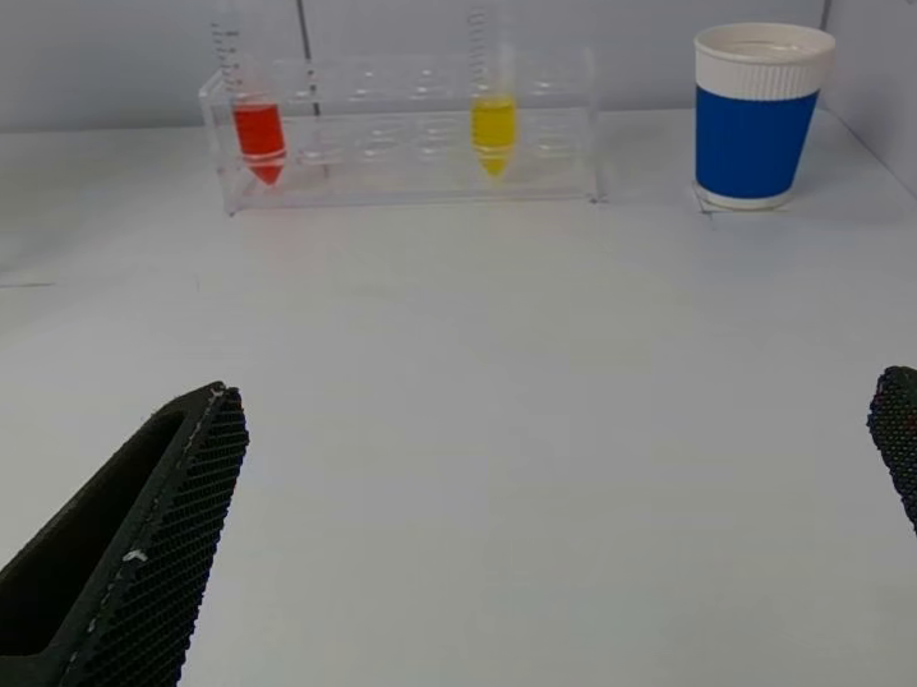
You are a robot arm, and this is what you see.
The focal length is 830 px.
the blue-and-white cup, width
Report lengths in m. A rough figure will do. Reply in plain English.
=> Close to 0.06 meters.
Give an estimate of the overall length of the blue-and-white cup. Report lengths in m. A rough figure will do. Reply in plain English.
=> About 0.11 meters.
How far away from the viewer does the blue-and-white cup sit? Report lengths in m. A rough figure will do. Reply in plain English.
=> 0.44 meters or so.
